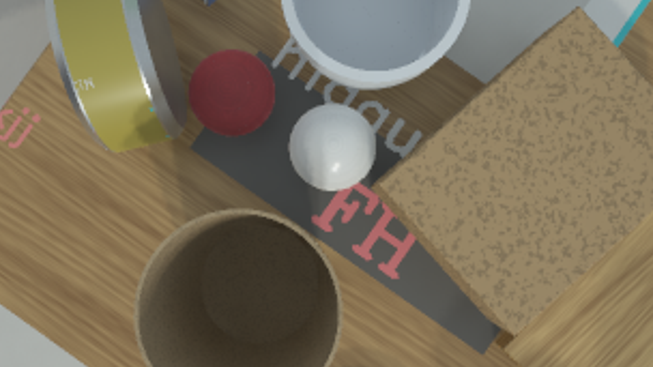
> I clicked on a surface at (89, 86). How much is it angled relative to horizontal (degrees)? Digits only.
30
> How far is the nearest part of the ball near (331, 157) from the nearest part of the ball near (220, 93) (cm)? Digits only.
1.3
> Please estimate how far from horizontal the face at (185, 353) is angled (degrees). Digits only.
87
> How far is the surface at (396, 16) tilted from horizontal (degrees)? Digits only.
0
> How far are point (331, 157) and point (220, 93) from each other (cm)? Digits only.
5.6
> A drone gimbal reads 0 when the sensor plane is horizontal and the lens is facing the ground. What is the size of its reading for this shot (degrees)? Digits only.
2
